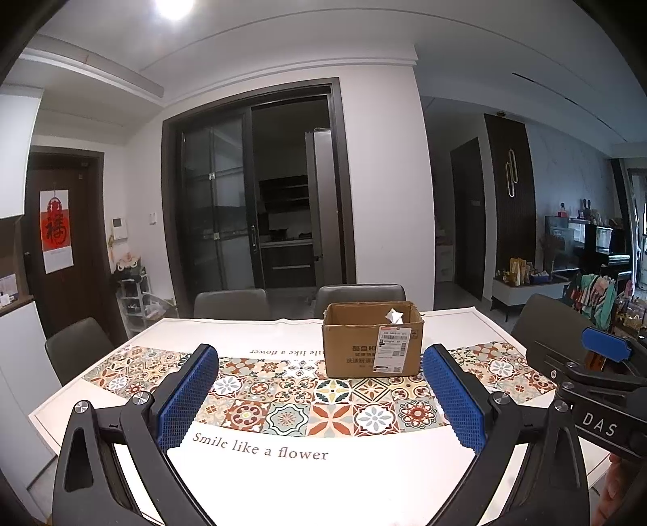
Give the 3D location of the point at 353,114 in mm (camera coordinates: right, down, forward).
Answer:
(231, -1126, 1475)

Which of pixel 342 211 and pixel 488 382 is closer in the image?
pixel 488 382

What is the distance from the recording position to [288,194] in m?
3.70

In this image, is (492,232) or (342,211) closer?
(342,211)

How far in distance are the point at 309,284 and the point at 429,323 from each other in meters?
2.91

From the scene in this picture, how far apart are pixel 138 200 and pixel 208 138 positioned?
0.87 metres

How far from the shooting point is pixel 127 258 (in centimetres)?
181.0

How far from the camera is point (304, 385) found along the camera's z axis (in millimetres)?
568

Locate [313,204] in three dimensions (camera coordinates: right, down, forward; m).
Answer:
(-0.056, -0.554, 1.911)

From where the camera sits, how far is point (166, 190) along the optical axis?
5.684ft

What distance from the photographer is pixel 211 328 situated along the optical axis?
0.93m

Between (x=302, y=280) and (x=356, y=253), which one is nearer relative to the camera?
(x=356, y=253)

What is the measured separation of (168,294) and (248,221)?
39.84 inches

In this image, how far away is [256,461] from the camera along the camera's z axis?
34.0 cm

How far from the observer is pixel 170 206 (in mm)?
1776

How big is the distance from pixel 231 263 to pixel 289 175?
85.88 inches

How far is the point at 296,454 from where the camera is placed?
1.180 feet

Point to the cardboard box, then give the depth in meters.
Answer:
(372,344), 0.544 meters
